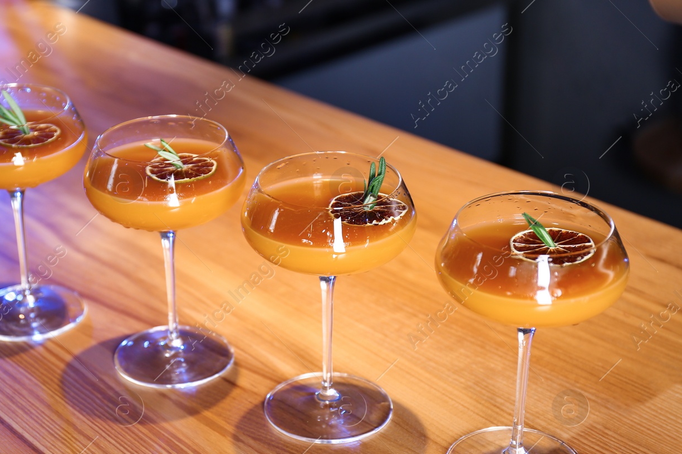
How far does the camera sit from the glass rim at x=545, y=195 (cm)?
80.5
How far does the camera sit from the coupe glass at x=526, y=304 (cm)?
75.7
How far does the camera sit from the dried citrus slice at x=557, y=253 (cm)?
75.9
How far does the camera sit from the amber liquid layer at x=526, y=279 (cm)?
75.4
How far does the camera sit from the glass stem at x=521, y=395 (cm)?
80.7
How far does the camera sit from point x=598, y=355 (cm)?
89.7
